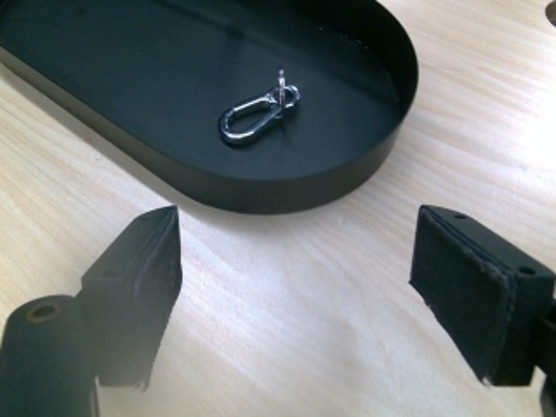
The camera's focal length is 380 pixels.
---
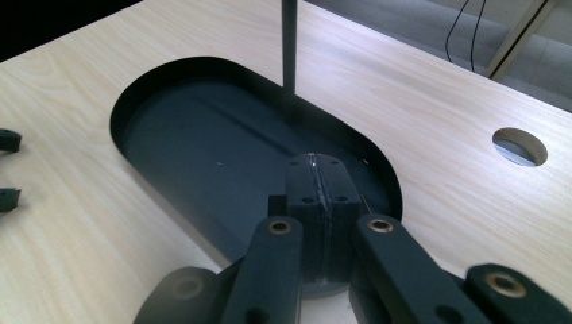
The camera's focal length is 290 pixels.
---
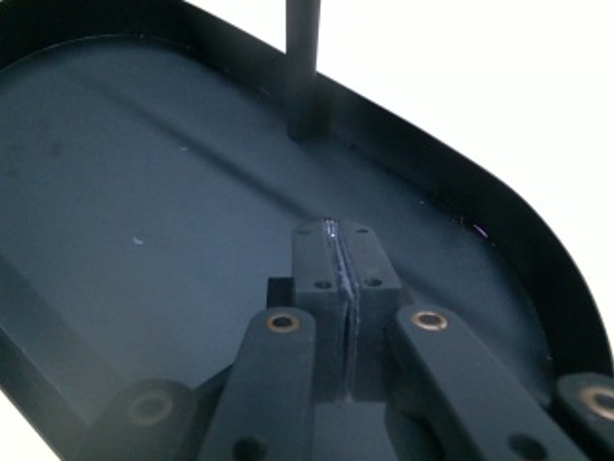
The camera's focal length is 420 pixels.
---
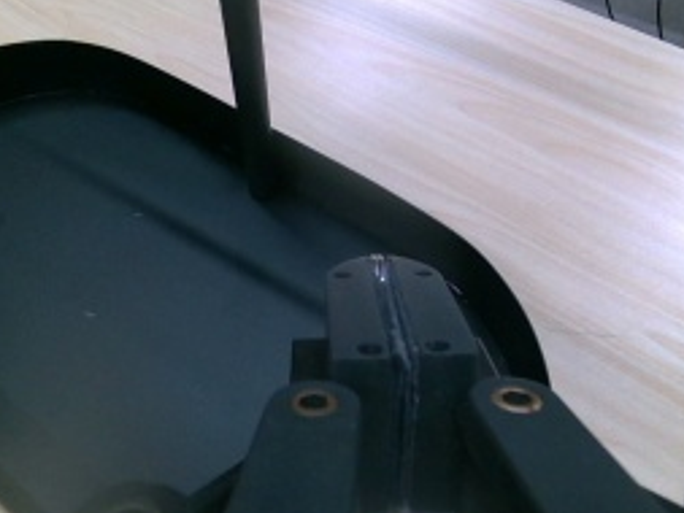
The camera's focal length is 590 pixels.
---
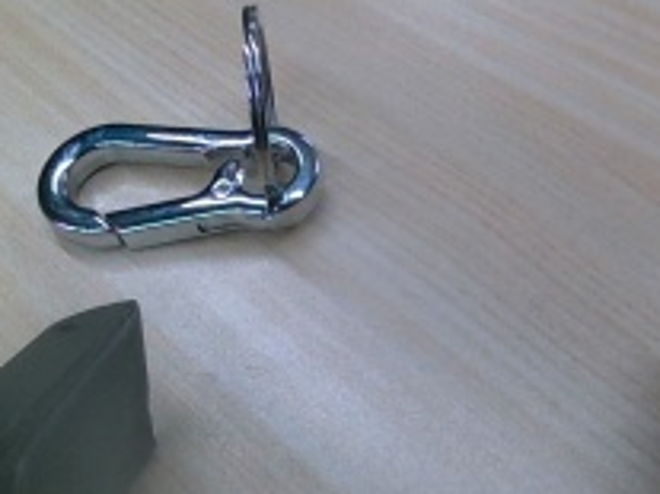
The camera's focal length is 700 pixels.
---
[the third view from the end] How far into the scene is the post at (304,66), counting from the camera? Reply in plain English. Looks like 16.1 cm.
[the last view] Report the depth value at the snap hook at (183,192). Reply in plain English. Approximately 12.7 cm.
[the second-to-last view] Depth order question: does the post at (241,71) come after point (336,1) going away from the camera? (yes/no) No
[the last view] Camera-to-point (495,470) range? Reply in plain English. The depth is 9.8 cm.
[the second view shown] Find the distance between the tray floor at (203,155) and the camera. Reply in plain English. About 28.9 cm from the camera.
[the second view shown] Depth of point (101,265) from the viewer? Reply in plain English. Roughly 23.2 cm from the viewpoint.
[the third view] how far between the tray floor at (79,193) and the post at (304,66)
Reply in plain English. Roughly 11.0 cm.
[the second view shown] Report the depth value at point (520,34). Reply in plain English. Depth: 108.6 cm.
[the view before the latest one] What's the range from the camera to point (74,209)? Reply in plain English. Depth: 24.8 cm.
